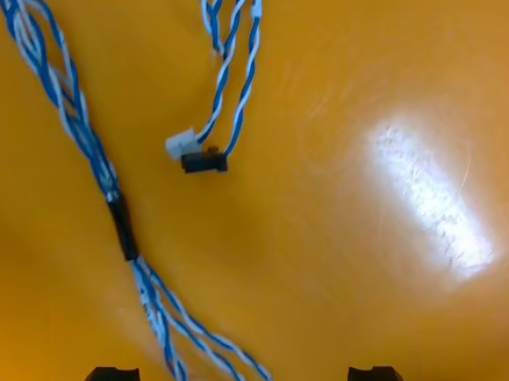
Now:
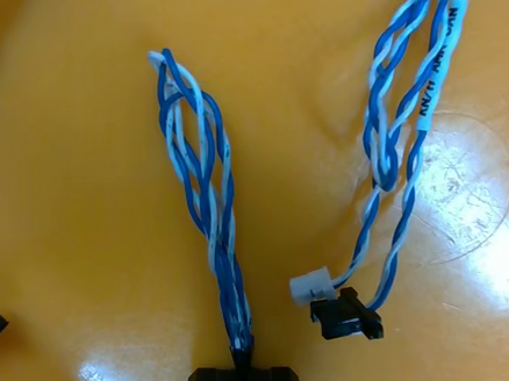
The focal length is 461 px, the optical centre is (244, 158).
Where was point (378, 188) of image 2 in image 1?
[227, 61]
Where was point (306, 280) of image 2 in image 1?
[177, 138]
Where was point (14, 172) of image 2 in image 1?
out of view
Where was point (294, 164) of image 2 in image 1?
[164, 44]
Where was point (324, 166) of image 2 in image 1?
[186, 46]
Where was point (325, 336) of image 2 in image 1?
[187, 168]
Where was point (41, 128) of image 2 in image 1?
out of view
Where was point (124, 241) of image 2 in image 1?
[40, 107]
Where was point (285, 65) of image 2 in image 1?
out of view
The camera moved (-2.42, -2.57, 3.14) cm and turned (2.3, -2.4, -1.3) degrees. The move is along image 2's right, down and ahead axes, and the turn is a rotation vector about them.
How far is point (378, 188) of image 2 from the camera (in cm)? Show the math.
Same point in image 1: (227, 61)
Lens distortion: small
With the camera's turn undone = (227, 61) rotated by (-2.3, 2.4, 1.3) degrees = (248, 80)
Disparity in x = 248 - 378 = -130 px
Pixels from centre = 248 - 244 = 4 px
Depth = (focal length * move right - pixels from centre * move ahead) / disparity = (461 * (-2.42) - 4 * 3.14) / (-130) = (-1115.62 - 12.56) / (-130) = -1128.18 / (-130) = 8.7 cm
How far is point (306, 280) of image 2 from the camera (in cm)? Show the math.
Same point in image 1: (177, 138)
Lens distortion: small
With the camera's turn undone = (177, 138) rotated by (-2.3, 2.4, 1.3) degrees = (197, 155)
Disparity in y = 155 - 280 = -125 px
Pixels from centre = 155 - 158 = -3 px
Depth = (focal length * move down - pixels from centre * move ahead) / disparity = (461 * (-2.57) - (-3) * 3.14) / (-125) = (-1184.77 - (-9.42)) / (-125) = -1175.35 / (-125) = 9.4 cm
